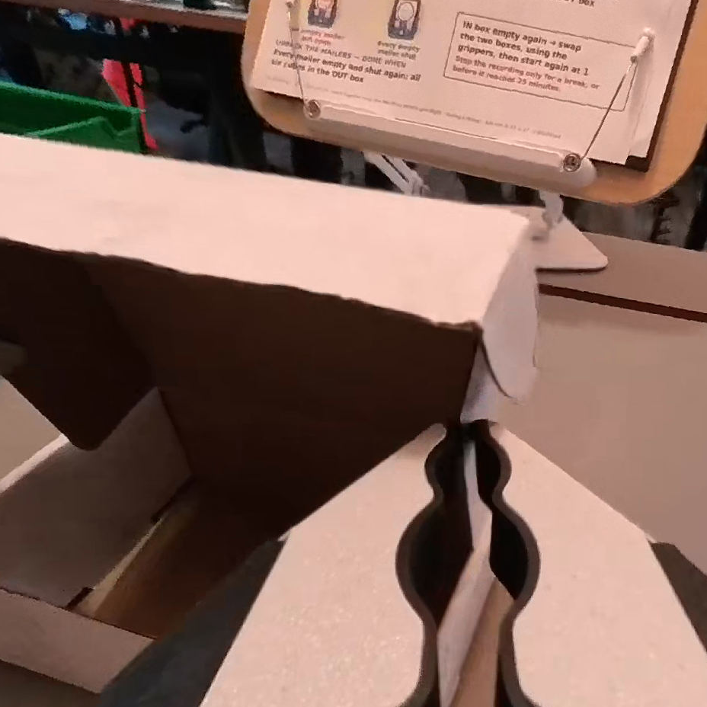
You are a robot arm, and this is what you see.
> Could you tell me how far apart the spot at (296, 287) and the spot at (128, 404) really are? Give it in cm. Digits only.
13.2
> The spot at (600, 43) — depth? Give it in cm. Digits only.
43.1
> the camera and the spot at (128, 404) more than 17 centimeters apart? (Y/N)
Y
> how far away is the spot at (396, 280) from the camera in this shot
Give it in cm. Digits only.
12.3
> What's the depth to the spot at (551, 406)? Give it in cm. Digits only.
35.2
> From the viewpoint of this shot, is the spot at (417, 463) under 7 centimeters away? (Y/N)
N
